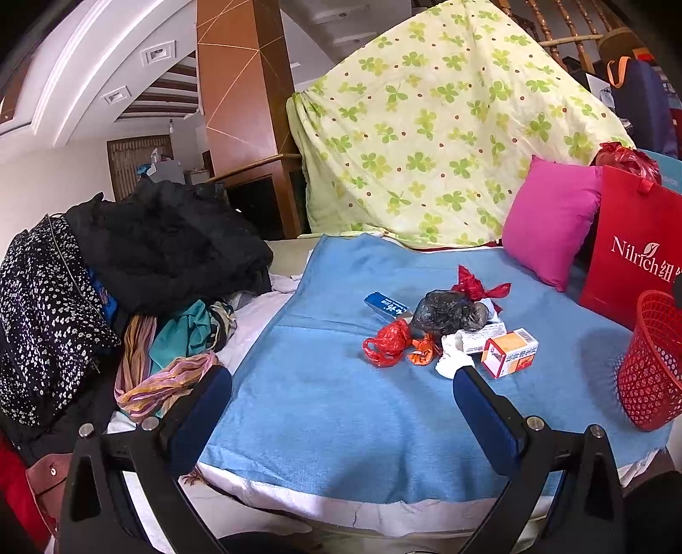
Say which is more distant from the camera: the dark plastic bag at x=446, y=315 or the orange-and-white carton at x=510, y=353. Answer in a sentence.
Seen from the camera, of the dark plastic bag at x=446, y=315 and the orange-and-white carton at x=510, y=353 the further one is the dark plastic bag.
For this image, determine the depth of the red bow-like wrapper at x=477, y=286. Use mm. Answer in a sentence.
The distance from the camera to the red bow-like wrapper at x=477, y=286 is 438 mm.
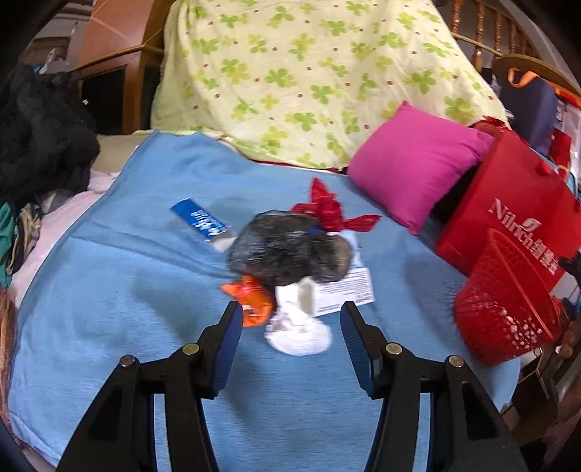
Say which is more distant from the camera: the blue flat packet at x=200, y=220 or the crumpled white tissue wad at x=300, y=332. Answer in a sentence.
Seen from the camera, of the blue flat packet at x=200, y=220 and the crumpled white tissue wad at x=300, y=332 the further one is the blue flat packet.
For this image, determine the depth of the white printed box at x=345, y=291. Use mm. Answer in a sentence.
The distance from the camera to the white printed box at x=345, y=291 is 237 mm.
